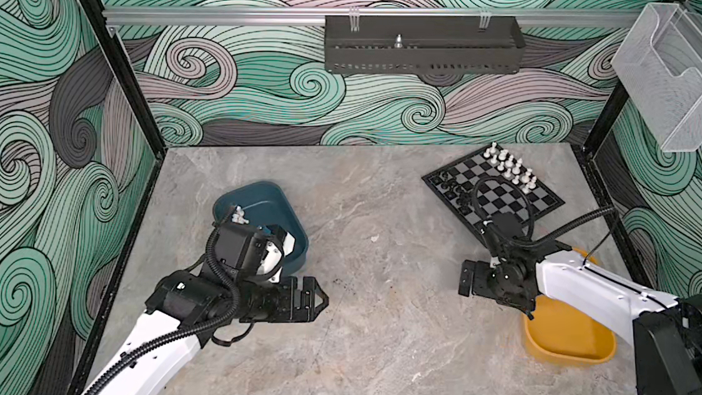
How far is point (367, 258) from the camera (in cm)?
102.5
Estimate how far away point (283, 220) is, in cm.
108.0
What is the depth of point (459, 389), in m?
0.837
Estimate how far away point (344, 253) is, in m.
1.035
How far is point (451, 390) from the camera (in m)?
0.836
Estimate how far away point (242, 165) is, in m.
1.215
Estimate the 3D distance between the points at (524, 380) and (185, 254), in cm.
75.6
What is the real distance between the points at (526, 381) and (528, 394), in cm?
2.3
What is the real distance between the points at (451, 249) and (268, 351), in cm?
45.8
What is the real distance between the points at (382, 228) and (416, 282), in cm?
16.2
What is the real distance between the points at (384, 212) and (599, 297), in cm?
61.4
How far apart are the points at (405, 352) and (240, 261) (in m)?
0.449
